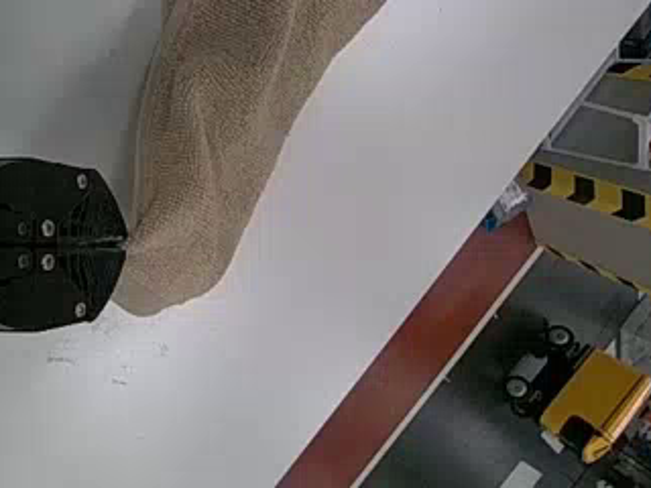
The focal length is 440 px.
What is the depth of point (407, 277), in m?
0.455
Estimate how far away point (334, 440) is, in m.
2.299
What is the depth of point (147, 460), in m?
0.354
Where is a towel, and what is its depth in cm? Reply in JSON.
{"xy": [247, 51], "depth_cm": 22.7}
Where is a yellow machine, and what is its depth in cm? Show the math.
Location: (572, 387)
Opposite edges: (547, 429), (603, 354)
Apparent size = √((603 - 547)² + (429 - 354)²) = 94 px
Real size ≈ 70.3 cm
Depth = focal length × real size / apparent size = 440 × 70.3 / 94 = 329.1 cm
